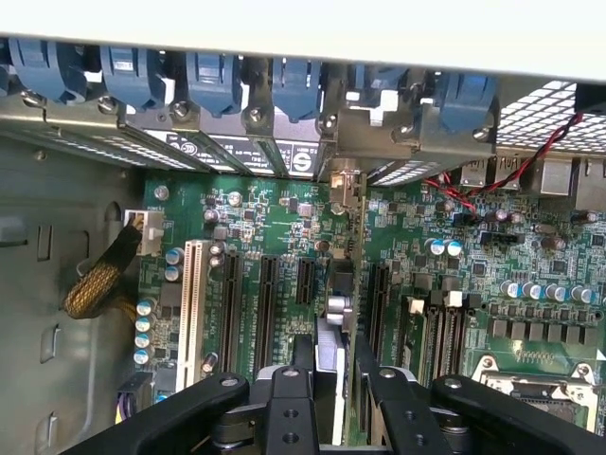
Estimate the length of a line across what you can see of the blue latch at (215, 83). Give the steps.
Actual size ≈ 1.2 cm
Edge pixels: (189, 85), (238, 82)
Apparent size = √((238 - 189)² + (85 - 82)²) = 49 px
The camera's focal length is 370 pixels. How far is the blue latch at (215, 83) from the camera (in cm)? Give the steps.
Distance from the camera = focal length · actual size / apparent size = 370 · 1.2 / 49 = 9.1 cm
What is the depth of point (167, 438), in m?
0.08
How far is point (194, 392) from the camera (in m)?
0.10
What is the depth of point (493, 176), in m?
0.20
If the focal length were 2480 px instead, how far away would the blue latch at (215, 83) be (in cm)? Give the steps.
Distance from the camera = focal length · actual size / apparent size = 2480 · 1.2 / 49 = 60.7 cm
